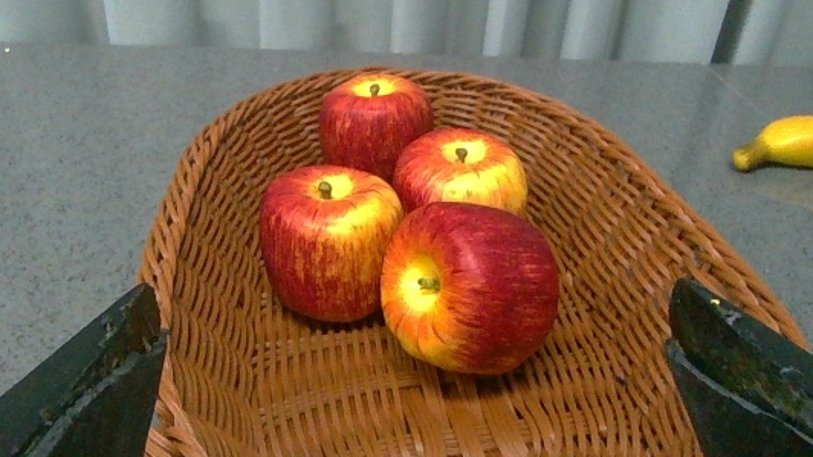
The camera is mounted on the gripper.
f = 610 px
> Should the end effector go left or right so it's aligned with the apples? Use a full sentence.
Relative to the end effector, the apples falls on the right.
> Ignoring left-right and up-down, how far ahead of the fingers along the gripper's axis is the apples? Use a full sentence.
The forward distance from the fingertips along the approach axis to the apples is 92 mm.
